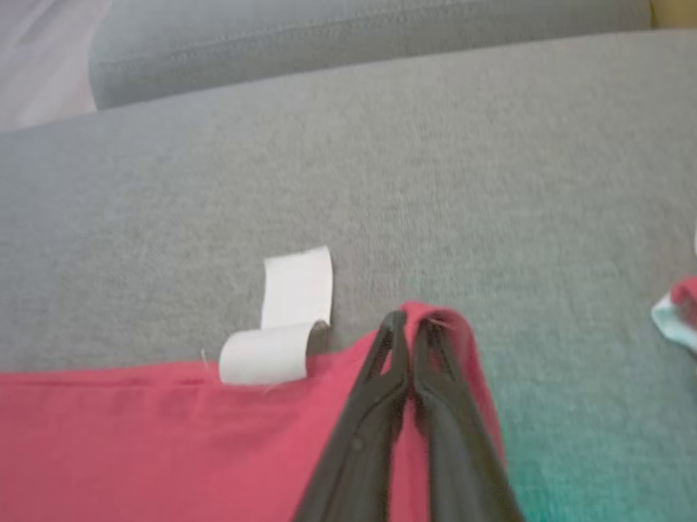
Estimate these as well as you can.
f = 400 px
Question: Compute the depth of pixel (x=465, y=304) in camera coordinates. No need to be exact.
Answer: Approximately 13 cm.

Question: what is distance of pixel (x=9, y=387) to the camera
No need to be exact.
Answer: Approximately 15 cm.

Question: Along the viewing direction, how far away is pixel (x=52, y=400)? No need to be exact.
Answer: Approximately 14 cm.

